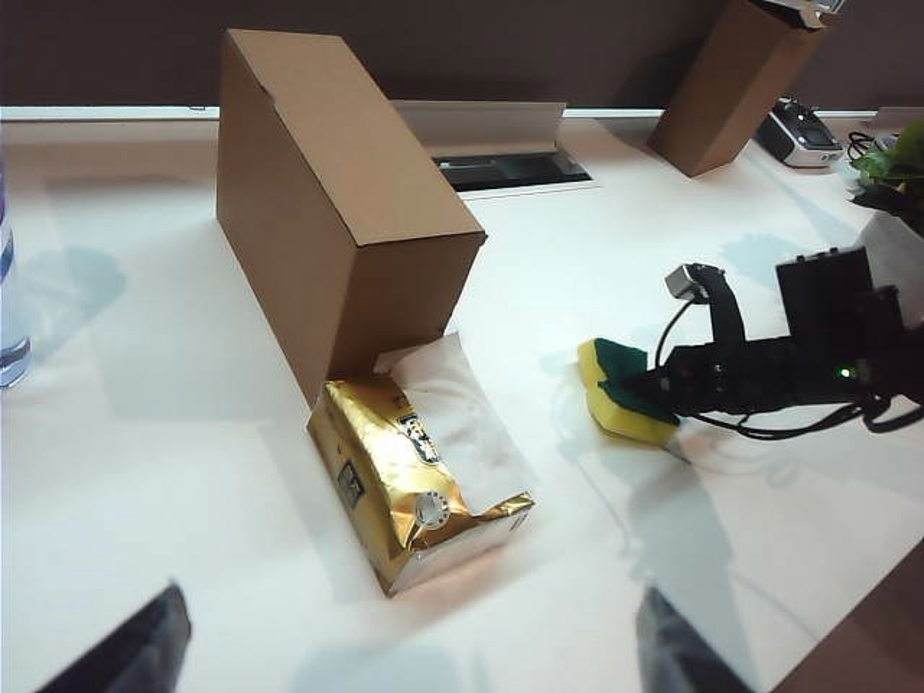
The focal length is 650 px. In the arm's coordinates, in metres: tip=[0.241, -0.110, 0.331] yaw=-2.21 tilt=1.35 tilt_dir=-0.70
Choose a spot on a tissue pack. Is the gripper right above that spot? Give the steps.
Tissue pack: pixel (415, 526)
Spot straight below the gripper: below the image
Gap right in the image ≈ 0.042 m
Gap up in the image ≈ 0.176 m
Image right, in the arm's axes = (cos(yaw), sin(yaw)) = (cos(-2.21), sin(-2.21)) = (-0.597, -0.803)
Image up, in the arm's axes = (-sin(yaw), cos(yaw)) = (0.803, -0.597)
Move = gap right × image right + gap up × image up = 0.042 × (-0.597, -0.803) + 0.176 × (0.803, -0.597) = (0.116, -0.139) m
Goal = tip + move = (0.241, -0.110) + (0.116, -0.139) = (0.357, -0.249) m
Length of the move = √(0.116² + (-0.139)²) = 0.181 m
Lined up (within 0.02 m)? 0.181 ≥ 0.02, so no
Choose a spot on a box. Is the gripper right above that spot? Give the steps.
Box: pixel (354, 241)
Spot straight below the gripper: below the image
Gap right in the image ≈ -0.030 m
Gap up in the image ≈ 0.270 m
Image right, in the arm's axes = (cos(yaw), sin(yaw)) = (cos(-2.21), sin(-2.21)) = (-0.597, -0.803)
Image up, in the arm's axes = (-sin(yaw), cos(yaw)) = (0.803, -0.597)
Move = gap right × image right + gap up × image up = -0.030 × (-0.597, -0.803) + 0.270 × (0.803, -0.597) = (0.235, -0.137) m
Goal = tip + move = (0.241, -0.110) + (0.235, -0.137) = (0.476, -0.247) m
Length of the move = √(0.235² + (-0.137)²) = 0.272 m
Lined up (within 0.02 m)? 0.272 ≥ 0.02, so no
